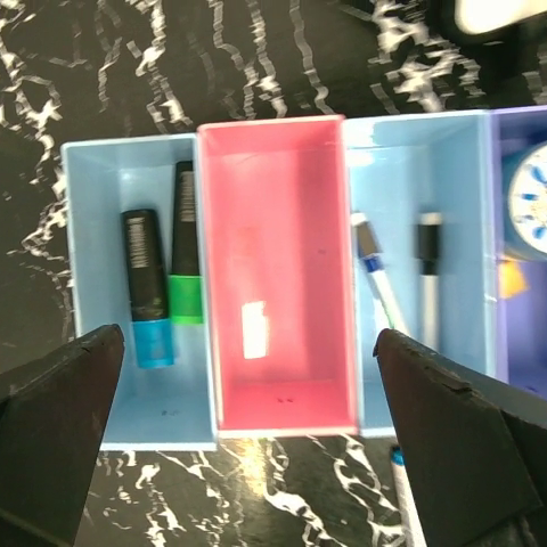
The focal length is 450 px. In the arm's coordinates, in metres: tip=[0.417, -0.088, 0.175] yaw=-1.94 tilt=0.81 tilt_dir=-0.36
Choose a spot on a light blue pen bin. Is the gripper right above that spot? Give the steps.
Light blue pen bin: pixel (465, 205)
Going straight down, the gripper lands at: (255, 294)
Gap right in the picture ≈ 0.119 m
Gap up in the picture ≈ 0.057 m
Picture right, in the arm's axes = (cos(yaw), sin(yaw)) = (cos(-1.94), sin(-1.94)) = (-0.361, -0.933)
Picture up, in the arm's axes = (-sin(yaw), cos(yaw)) = (0.933, -0.361)
Move = gap right × picture right + gap up × picture up = 0.119 × (-0.361, -0.933) + 0.057 × (0.933, -0.361) = (0.010, -0.132) m
Target = tip + move = (0.417, -0.088) + (0.010, -0.132) = (0.427, -0.220) m
Length of the move = √(0.010² + (-0.132)²) = 0.132 m
Lined up (within 0.02 m)? 0.132 ≥ 0.02, so no
